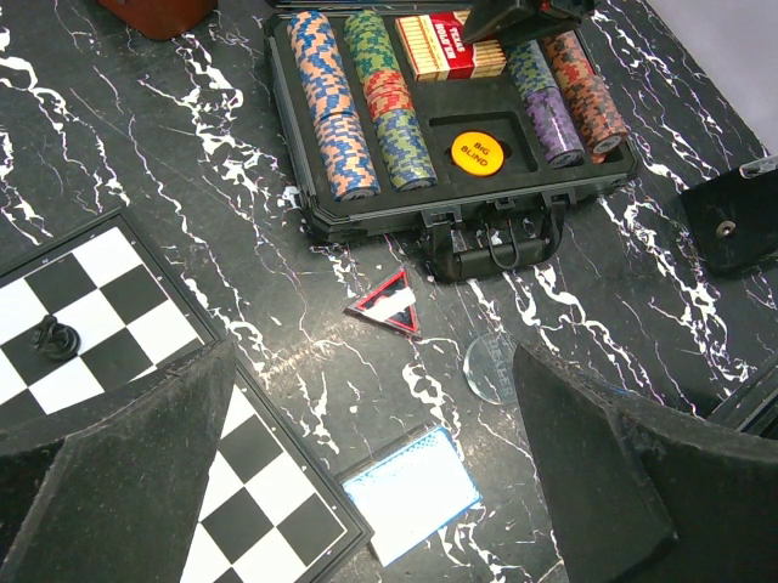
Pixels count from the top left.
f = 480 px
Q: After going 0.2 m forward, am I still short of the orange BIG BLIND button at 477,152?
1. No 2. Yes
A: 2
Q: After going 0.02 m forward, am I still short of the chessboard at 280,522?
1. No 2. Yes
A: 1
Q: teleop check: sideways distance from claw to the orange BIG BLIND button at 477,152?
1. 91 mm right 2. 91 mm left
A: 1
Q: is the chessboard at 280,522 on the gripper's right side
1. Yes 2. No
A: 2
